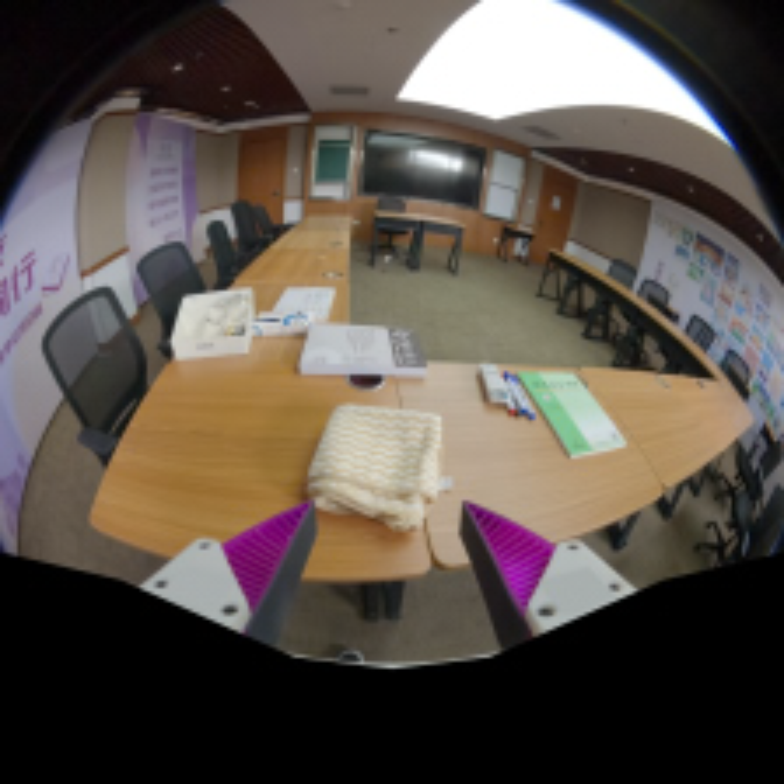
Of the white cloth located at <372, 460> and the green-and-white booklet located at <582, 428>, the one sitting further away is the green-and-white booklet.
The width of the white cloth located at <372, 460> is 18 cm.
